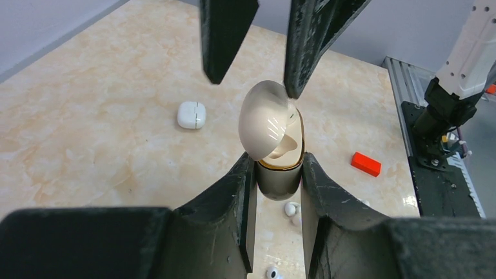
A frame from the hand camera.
the lid length (meters)	0.037
width of the lid (meters)	0.021
the lid depth value (meters)	0.121
